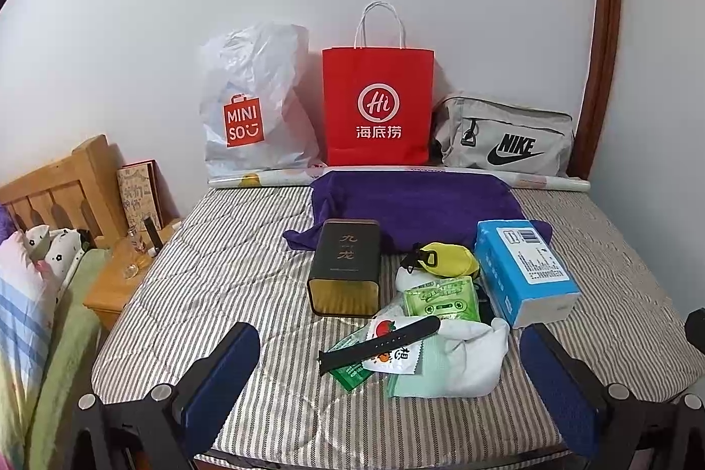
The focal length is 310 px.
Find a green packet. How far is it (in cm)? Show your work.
Position in the image: (447, 299)
Opposite edges: (405, 306), (477, 298)
Apparent size = sqrt((477 - 405)^2 + (306 - 298)^2) = 72 px
Physical size: about 7.6 cm
Distance from the camera = focal length * physical size / apparent size = 310 * 7.6 / 72 = 32.7 cm
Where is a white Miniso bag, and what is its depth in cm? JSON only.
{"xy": [256, 122], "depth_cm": 54.0}
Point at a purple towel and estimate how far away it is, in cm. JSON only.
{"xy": [422, 207], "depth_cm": 56.2}
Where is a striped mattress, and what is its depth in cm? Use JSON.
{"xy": [228, 267], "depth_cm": 41.7}
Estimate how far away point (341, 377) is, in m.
0.29
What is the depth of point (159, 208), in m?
0.76
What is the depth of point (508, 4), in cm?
56.8
